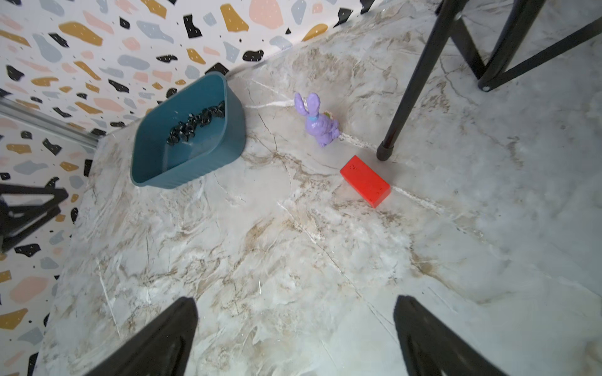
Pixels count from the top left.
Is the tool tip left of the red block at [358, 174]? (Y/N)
Y
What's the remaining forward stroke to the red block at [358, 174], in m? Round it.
0.17 m
